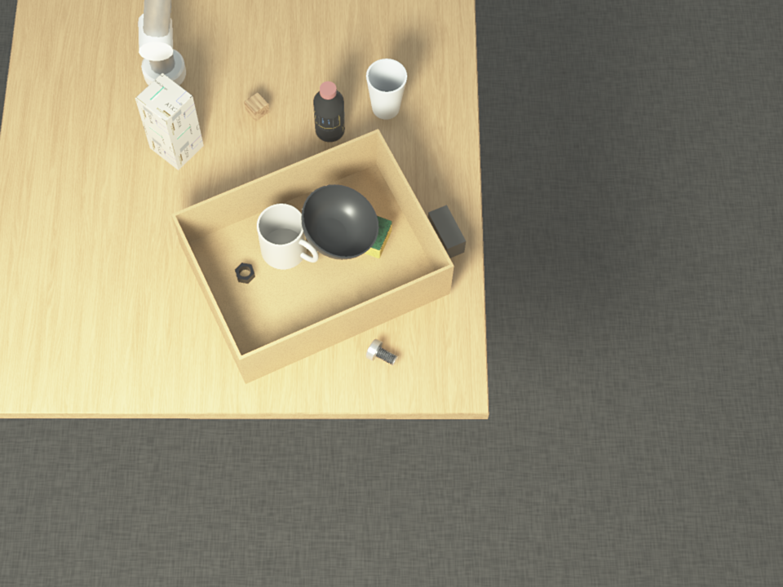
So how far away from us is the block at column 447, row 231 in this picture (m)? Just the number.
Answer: 2.42
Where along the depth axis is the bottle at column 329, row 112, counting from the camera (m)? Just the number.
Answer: 2.45
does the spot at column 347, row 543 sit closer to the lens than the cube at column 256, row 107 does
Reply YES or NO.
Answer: NO
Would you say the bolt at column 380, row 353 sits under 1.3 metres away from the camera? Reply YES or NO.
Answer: NO
